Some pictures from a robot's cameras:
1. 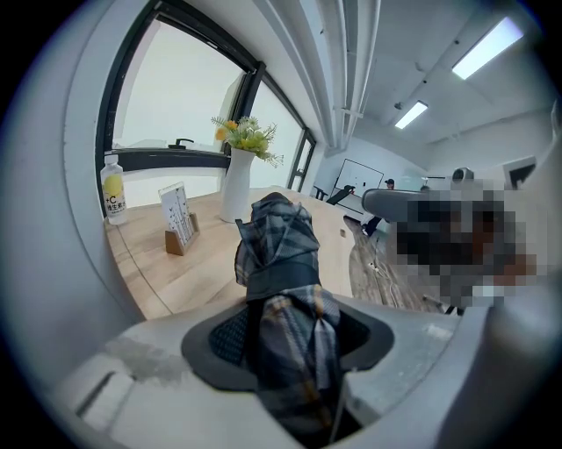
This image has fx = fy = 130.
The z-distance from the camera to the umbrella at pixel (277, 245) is 0.3 feet.
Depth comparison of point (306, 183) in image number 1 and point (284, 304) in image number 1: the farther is point (306, 183) in image number 1.
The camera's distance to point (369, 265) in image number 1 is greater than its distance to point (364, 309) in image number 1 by 5.3 feet.
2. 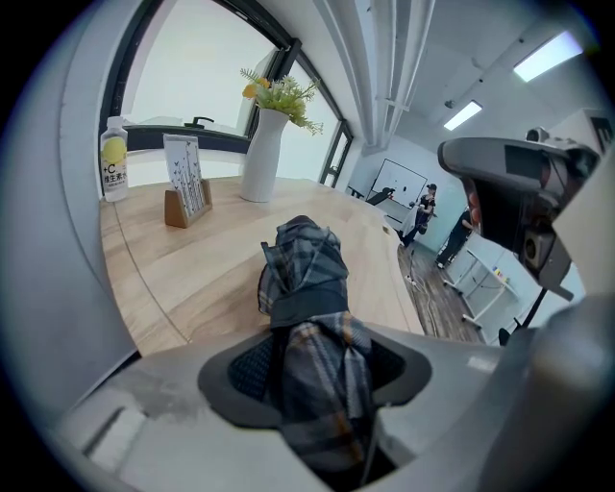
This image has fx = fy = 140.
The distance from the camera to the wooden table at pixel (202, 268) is 0.5 feet.
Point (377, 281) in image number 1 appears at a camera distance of 4.6 feet.
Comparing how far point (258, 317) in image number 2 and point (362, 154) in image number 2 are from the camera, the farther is point (362, 154) in image number 2.
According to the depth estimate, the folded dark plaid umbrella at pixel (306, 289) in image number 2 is 0.3 feet from the camera.
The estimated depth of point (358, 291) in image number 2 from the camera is 0.7 feet.
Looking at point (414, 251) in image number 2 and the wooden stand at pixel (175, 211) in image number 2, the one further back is point (414, 251) in image number 2.
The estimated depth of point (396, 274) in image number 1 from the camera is 5.4 feet.
